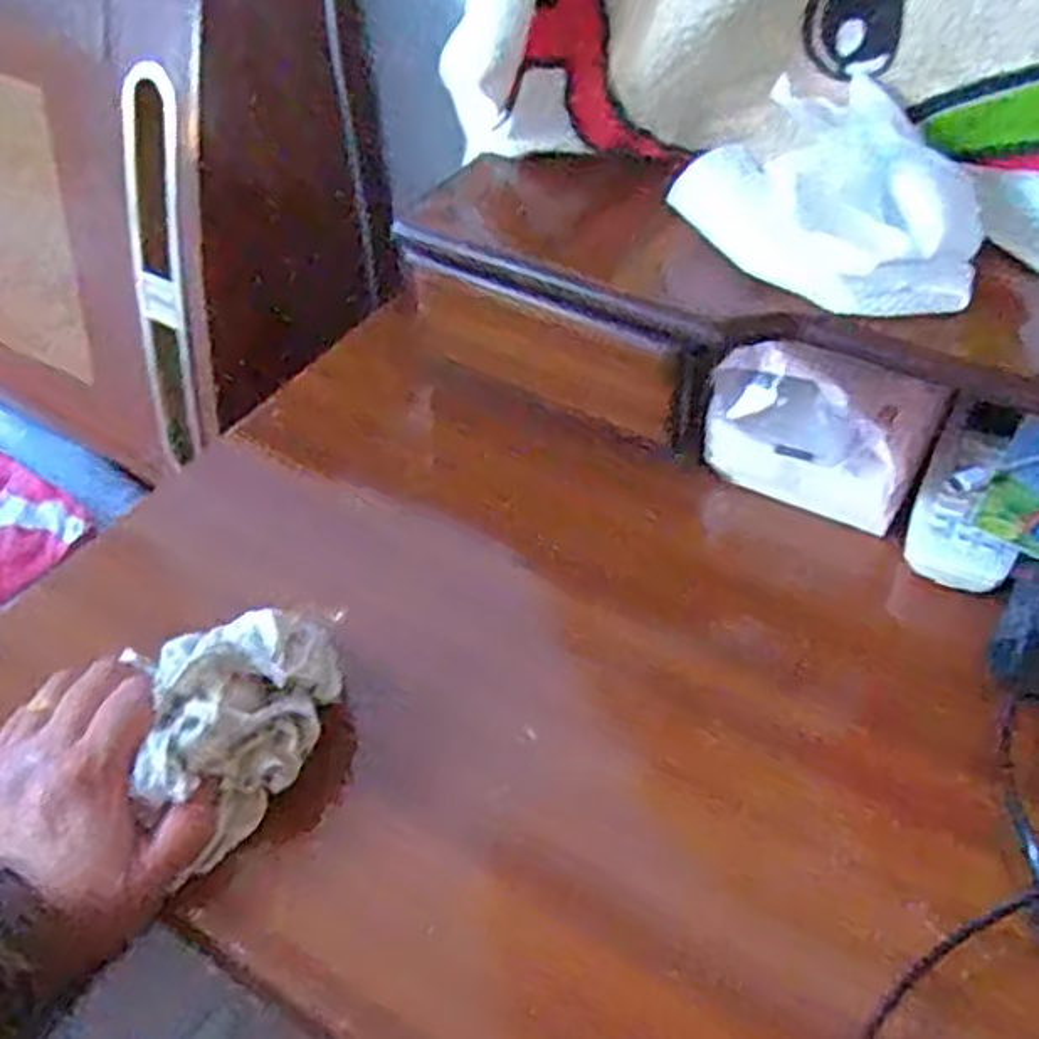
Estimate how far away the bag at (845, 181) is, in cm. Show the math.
Opposite edges: (771, 94), (972, 297)
Physical size ≈ 13.2 cm
Apparent size = √((972 − 771)² + (297 − 94)²) = 286 px
Focal length ≈ 1010 px
Distance = focal length × physical size / apparent size = 1010 × 13.2 / 286 = 46.6 cm
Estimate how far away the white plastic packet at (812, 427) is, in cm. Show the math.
Opposite edges: (709, 400), (897, 472)
Physical size ≈ 9.9 cm
Apparent size = √((897 − 709)² + (472 − 400)²) = 201 px
Distance = focal length × physical size / apparent size = 1010 × 9.9 / 201 = 49.7 cm
